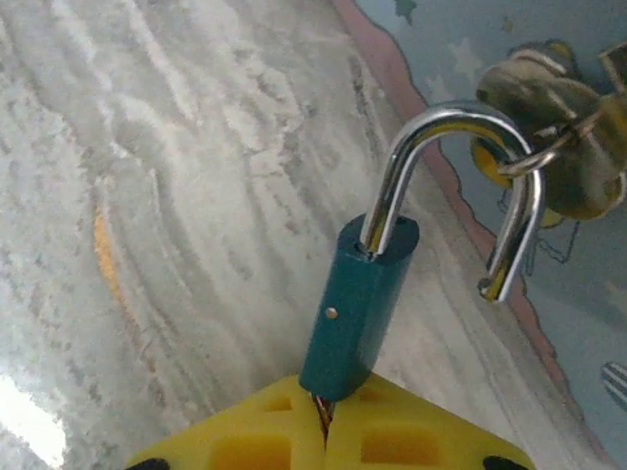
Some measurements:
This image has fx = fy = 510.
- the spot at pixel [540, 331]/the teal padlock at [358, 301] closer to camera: The teal padlock at [358, 301].
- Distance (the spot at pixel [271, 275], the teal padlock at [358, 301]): 0.027 meters.
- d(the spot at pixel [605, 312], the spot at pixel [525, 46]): 0.046 meters.
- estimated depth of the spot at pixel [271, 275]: 0.098 meters.
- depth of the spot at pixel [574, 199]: 0.067 meters.
